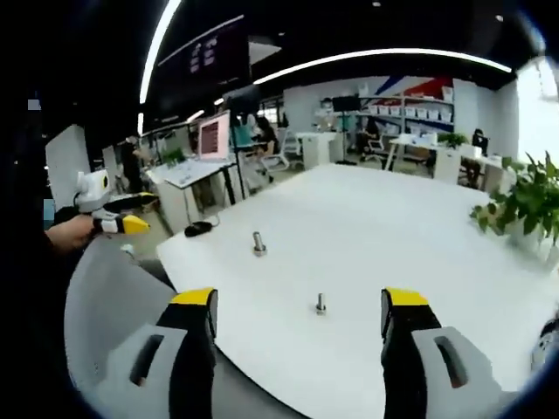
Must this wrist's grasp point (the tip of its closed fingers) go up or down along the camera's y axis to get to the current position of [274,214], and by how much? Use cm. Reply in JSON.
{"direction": "up", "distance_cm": 3.6}

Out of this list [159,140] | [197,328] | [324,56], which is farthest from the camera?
[159,140]

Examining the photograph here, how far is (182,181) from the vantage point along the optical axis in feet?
2.264

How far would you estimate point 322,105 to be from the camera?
494.0cm

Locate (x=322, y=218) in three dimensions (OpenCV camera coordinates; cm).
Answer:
(10.0, 3.3, 62.2)

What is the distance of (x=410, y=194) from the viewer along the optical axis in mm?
730

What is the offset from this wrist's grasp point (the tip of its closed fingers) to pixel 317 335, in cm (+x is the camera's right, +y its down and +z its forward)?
(3.1, 16.4, 13.6)

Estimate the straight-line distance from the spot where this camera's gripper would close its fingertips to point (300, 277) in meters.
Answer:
0.289

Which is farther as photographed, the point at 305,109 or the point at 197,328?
the point at 305,109

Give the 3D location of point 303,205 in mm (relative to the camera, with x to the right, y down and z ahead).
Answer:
(41, -14, 728)

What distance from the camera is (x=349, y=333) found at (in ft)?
0.847

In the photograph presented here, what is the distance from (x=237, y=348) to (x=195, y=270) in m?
0.268

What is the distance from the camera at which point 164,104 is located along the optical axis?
9.740 ft

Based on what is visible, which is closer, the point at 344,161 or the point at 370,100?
the point at 344,161

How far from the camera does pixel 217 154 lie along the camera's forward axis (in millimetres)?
828

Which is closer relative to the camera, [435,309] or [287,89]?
[435,309]

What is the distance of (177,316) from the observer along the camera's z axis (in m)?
0.068

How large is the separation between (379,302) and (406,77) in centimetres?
588.8

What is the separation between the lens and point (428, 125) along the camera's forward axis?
3502 mm

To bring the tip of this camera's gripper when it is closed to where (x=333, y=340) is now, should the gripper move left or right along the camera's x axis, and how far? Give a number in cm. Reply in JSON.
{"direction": "right", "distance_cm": 5.6}

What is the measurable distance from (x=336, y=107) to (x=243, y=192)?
2984 mm

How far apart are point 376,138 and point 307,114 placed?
8.272ft

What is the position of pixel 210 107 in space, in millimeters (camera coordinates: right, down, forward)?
(-2451, -2990, 4460)

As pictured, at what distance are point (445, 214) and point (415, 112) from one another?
15.619 ft

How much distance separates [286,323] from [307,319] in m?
0.040

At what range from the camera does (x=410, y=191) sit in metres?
0.757

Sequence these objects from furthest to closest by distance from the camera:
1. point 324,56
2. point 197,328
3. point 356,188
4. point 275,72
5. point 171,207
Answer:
point 275,72 > point 324,56 > point 171,207 > point 356,188 > point 197,328
